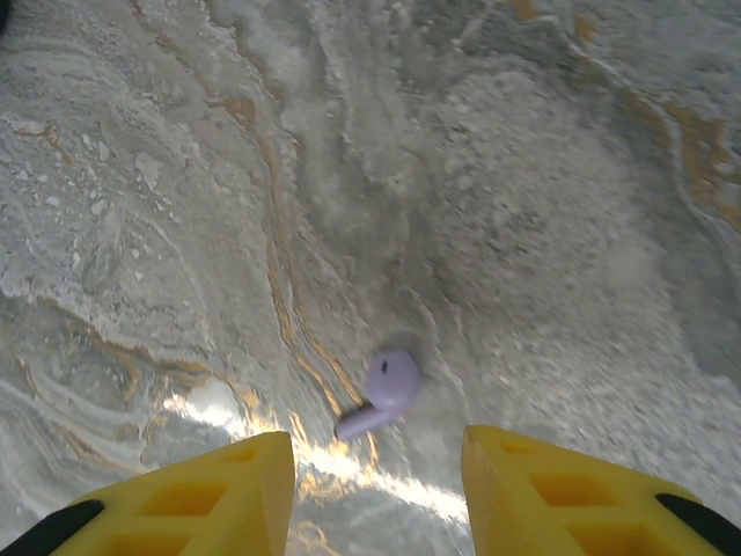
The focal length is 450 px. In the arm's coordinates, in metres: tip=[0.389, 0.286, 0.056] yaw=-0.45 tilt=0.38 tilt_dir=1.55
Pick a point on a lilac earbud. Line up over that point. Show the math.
Lilac earbud: pixel (395, 379)
Spot straight below the gripper: (396, 389)
Offset right in the image ≈ 0.000 m
Offset up in the image ≈ 0.002 m
Image right, in the arm's axes = (cos(yaw), sin(yaw)) = (cos(-0.45), sin(-0.45)) = (0.900, -0.435)
Image up, in the arm's axes = (-sin(yaw), cos(yaw)) = (0.435, 0.900)
Move = offset right × image right + offset up × image up = 0.000 × (0.900, -0.435) + 0.002 × (0.435, 0.900) = (0.001, 0.002) m
Goal = tip + move = (0.389, 0.286) + (0.001, 0.002) = (0.390, 0.288) m
Length of the move = √(0.001² + 0.002²) = 0.002 m
Lined up to begin with (within 0.02 m)? 0.002 < 0.02, so yes
